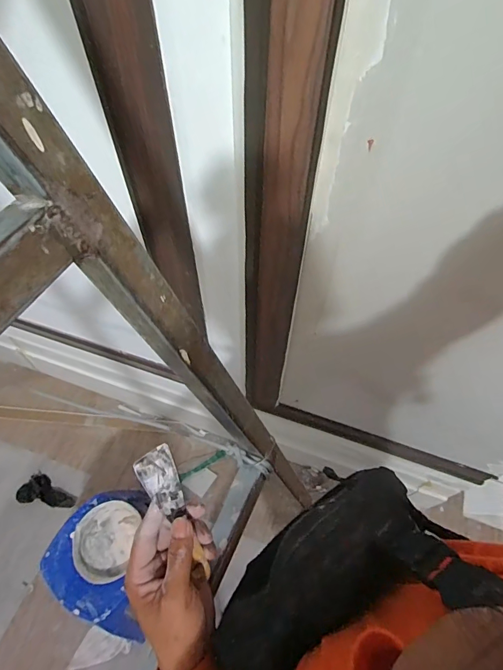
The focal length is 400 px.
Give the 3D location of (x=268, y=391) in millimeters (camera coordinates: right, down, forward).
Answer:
(47, 157, 1103)

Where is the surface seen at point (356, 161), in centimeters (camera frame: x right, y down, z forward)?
(12.9, -21.3, 48.8)

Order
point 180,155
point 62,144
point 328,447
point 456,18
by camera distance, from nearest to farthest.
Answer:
point 62,144, point 456,18, point 180,155, point 328,447

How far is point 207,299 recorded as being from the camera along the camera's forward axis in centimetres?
86.7

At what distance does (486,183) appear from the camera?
447 mm

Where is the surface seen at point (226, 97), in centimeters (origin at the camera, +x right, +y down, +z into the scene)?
(-3.0, -27.8, 46.6)

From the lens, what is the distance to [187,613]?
34.8 cm

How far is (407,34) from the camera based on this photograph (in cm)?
36.9

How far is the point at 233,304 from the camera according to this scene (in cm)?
81.7

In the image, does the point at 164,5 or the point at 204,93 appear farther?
the point at 204,93

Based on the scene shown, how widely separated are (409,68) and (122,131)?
38.6cm

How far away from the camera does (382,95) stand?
0.418 m

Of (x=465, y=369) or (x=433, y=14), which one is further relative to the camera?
(x=465, y=369)

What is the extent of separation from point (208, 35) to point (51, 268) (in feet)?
1.219

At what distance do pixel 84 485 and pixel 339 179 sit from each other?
1434mm

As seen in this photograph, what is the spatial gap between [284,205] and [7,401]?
5.369 ft

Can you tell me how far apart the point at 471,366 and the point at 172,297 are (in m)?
0.670

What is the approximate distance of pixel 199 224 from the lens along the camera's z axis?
66.8cm

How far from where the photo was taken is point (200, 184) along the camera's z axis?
588mm

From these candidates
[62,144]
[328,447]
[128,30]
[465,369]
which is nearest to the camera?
[62,144]

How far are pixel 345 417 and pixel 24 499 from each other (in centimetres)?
121.0

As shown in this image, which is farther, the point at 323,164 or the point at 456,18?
the point at 323,164

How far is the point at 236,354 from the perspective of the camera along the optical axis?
1002 millimetres
